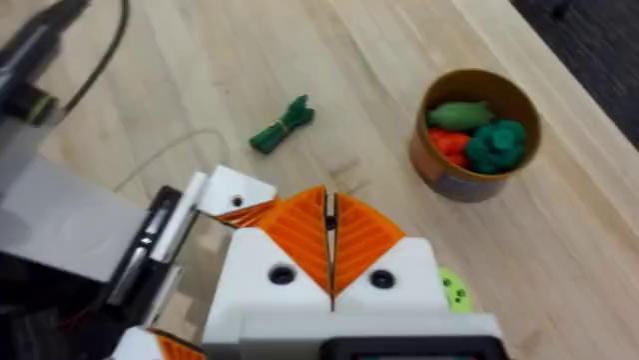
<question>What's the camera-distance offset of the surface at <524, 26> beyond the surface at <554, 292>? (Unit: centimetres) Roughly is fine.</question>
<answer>~15 cm</answer>
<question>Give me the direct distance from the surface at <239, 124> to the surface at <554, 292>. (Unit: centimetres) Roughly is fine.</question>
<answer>~46 cm</answer>
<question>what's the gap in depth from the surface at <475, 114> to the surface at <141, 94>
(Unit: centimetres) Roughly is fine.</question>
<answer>~7 cm</answer>
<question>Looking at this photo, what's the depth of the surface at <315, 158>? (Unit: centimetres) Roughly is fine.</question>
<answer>~50 cm</answer>
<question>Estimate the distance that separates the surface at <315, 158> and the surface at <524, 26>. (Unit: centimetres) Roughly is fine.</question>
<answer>~41 cm</answer>
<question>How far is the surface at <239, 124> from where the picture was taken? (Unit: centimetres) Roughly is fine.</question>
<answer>~52 cm</answer>
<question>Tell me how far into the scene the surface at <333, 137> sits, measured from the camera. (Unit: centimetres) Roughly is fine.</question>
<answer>~51 cm</answer>
